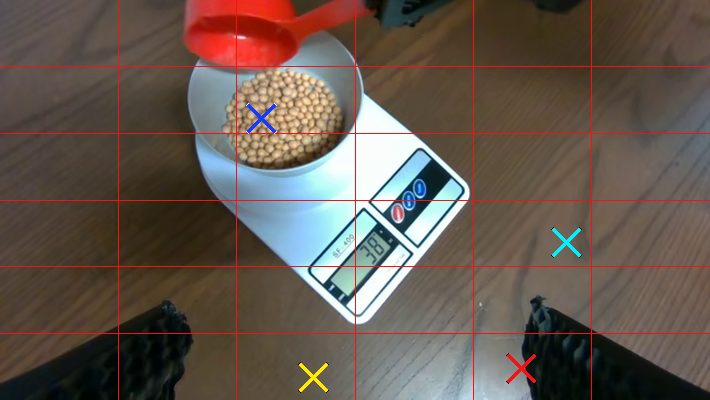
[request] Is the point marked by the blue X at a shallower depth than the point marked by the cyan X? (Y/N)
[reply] Y
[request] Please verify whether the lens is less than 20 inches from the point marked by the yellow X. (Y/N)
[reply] Y
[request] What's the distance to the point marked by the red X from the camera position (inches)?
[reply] About 11.4 inches
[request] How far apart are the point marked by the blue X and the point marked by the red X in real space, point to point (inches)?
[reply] About 11.3 inches
